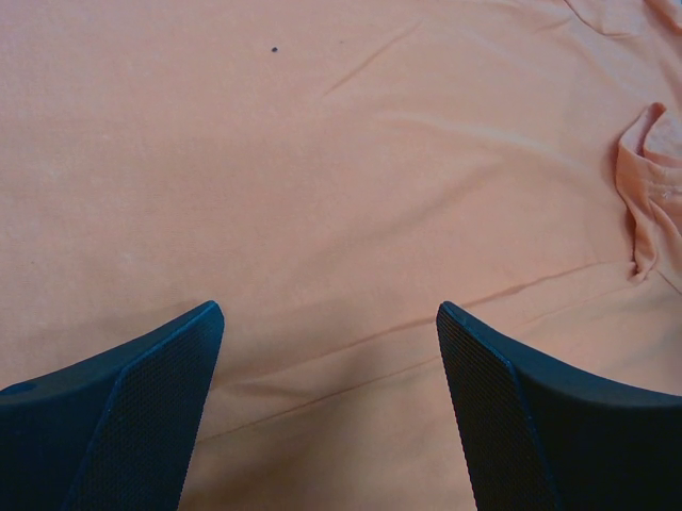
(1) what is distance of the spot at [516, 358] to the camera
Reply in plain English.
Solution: 92 millimeters.
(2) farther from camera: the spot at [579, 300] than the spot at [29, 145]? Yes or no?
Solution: Yes.
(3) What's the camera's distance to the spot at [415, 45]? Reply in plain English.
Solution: I'd estimate 237 millimeters.
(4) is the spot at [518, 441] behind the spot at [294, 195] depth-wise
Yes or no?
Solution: No.
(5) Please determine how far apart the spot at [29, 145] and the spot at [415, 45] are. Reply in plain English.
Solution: Around 195 millimeters, point to point.
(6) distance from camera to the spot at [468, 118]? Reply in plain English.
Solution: Depth: 239 millimeters.
